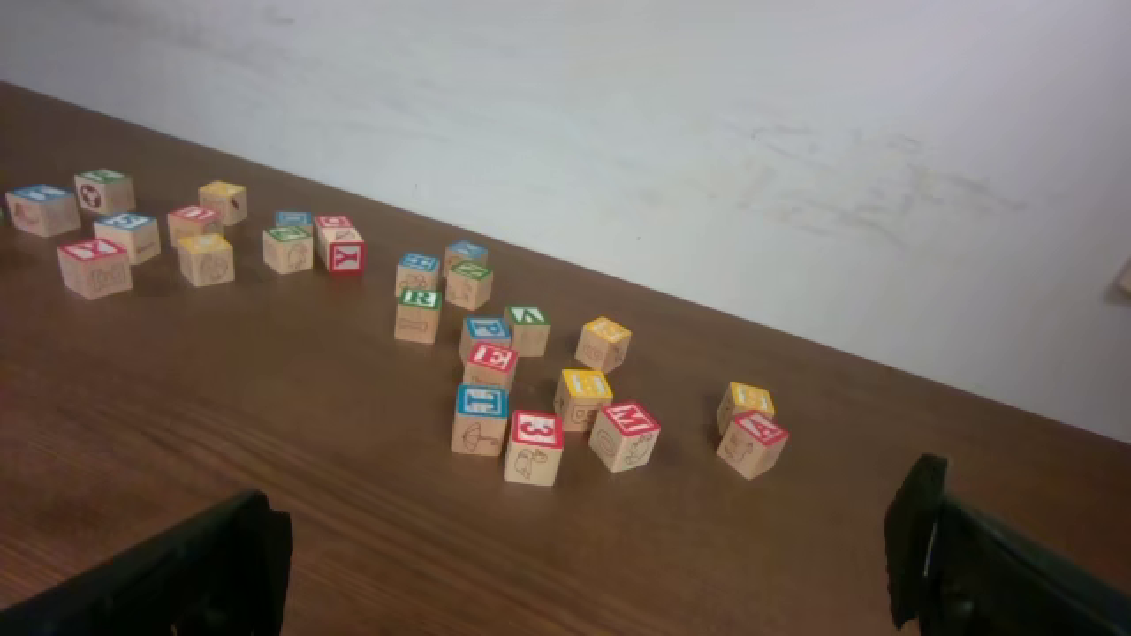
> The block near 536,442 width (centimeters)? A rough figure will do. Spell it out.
three centimetres
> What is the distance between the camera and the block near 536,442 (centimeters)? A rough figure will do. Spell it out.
thirty-three centimetres
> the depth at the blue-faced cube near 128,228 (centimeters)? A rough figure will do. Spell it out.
forty-four centimetres
